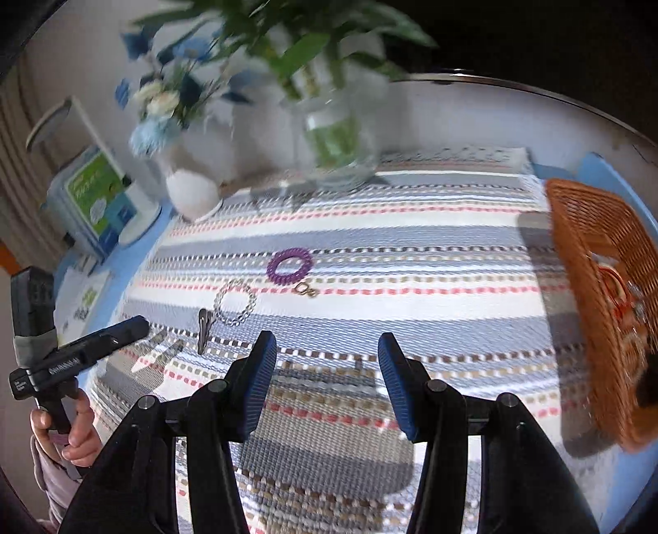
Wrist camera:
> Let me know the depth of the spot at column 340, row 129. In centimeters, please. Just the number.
29.4
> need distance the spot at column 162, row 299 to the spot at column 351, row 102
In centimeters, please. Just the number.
39.1
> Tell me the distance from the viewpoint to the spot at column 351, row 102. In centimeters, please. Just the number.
27.7
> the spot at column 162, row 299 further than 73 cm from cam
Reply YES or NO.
NO
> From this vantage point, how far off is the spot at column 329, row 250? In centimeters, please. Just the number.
29.7
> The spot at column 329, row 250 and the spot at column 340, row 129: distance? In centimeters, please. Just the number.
16.4
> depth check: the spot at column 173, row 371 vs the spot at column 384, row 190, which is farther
spot at column 384, row 190
